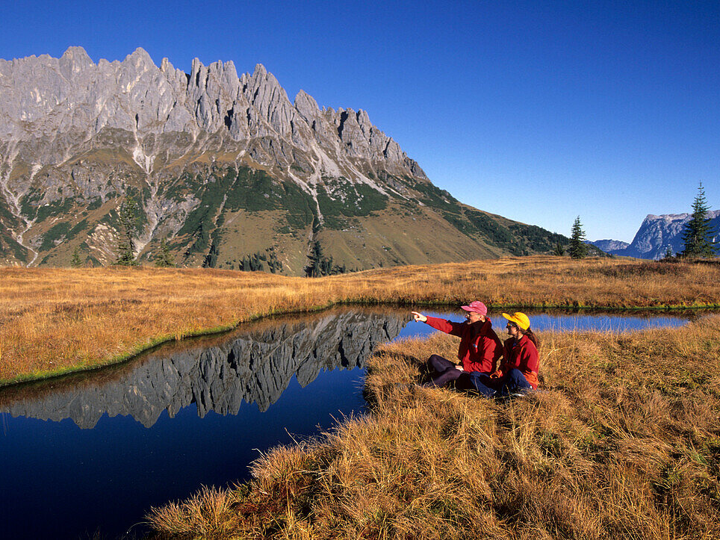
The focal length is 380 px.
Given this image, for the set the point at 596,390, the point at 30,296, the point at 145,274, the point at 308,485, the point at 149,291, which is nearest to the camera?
the point at 308,485

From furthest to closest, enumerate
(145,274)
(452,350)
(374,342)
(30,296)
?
(145,274) > (30,296) > (374,342) > (452,350)

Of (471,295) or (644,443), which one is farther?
(471,295)

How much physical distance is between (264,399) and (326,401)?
2.35 m

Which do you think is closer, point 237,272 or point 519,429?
point 519,429

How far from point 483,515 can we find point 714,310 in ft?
103

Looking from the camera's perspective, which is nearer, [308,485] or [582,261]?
[308,485]

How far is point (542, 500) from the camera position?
5.00 metres

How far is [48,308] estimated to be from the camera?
20502 millimetres

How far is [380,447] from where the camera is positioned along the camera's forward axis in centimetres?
709

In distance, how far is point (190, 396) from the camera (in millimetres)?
13614

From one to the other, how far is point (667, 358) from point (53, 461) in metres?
17.1

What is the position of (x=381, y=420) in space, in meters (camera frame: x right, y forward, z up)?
(0.46, 8.64, -3.38)

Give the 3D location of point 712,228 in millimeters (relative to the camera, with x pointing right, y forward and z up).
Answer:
(70661, 80269, 8204)

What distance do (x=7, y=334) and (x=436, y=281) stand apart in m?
34.6

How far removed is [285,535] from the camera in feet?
16.1

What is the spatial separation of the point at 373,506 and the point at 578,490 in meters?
2.77

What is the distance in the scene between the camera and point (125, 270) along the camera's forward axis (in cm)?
5136

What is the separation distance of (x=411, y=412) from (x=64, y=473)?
7.98m

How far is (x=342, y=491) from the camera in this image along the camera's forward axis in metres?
5.73

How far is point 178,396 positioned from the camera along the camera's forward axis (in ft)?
44.3

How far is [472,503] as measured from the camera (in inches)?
209

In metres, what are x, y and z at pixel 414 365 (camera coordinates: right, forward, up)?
(1.80, 13.02, -3.23)
